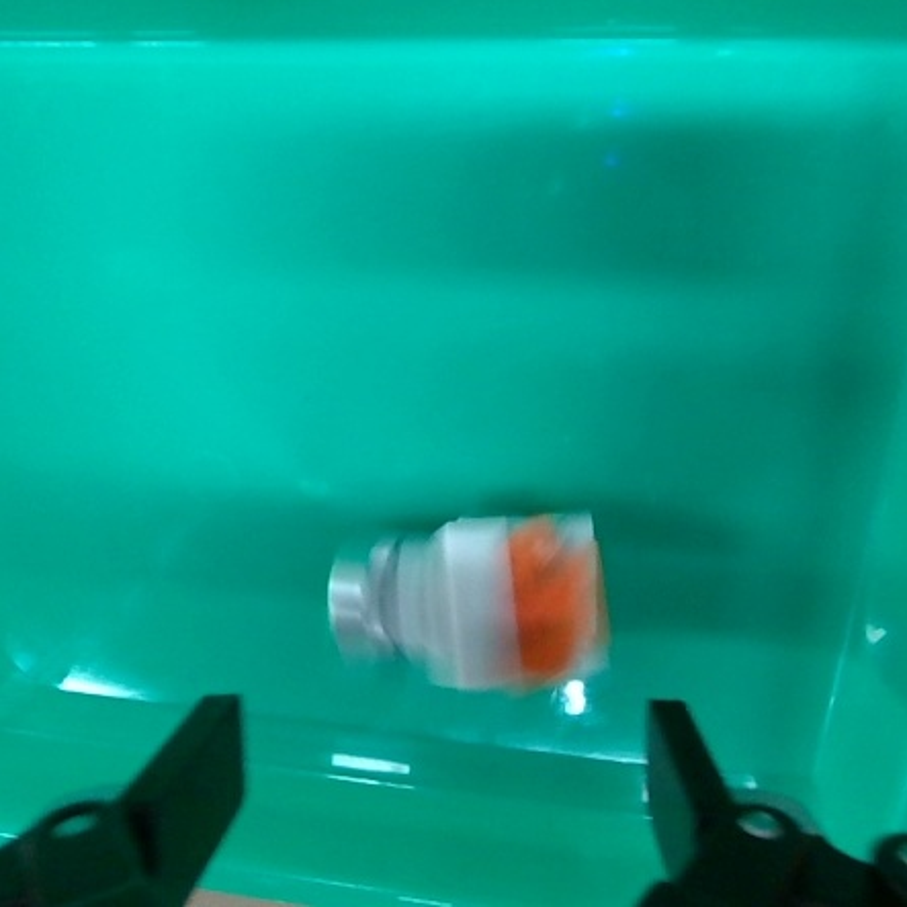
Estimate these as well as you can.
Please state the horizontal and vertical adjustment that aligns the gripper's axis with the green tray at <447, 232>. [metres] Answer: Left by 0.001 m, up by 0.104 m.
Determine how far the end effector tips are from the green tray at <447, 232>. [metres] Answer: 0.107 m.
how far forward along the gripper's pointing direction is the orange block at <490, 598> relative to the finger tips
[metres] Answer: 0.037 m.
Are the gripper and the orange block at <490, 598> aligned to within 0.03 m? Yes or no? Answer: Yes.
